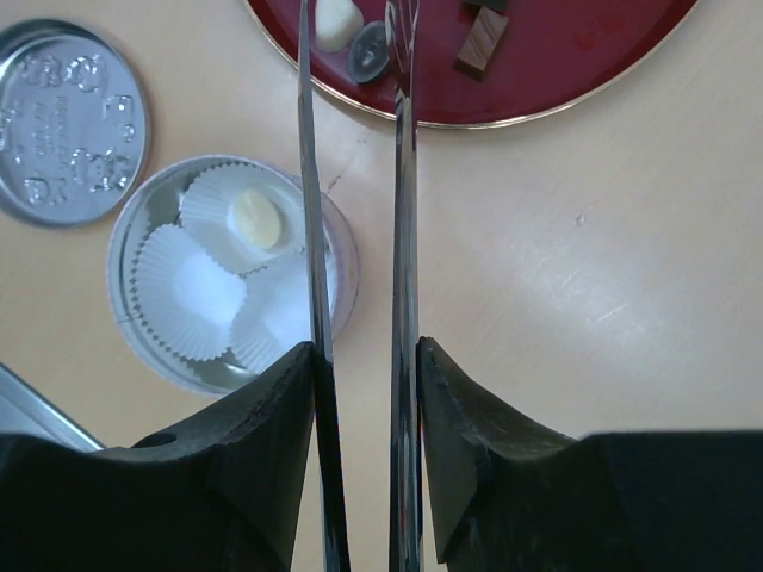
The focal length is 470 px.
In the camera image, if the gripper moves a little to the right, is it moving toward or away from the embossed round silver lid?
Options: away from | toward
away from
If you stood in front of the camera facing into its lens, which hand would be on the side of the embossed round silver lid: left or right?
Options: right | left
right
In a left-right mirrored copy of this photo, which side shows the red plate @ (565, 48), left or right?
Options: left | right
left
